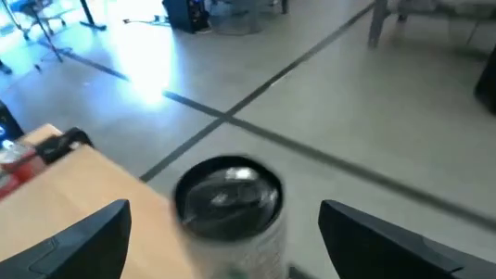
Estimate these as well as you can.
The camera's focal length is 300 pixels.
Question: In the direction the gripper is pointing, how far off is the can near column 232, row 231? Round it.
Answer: Around 0.02 m forward.

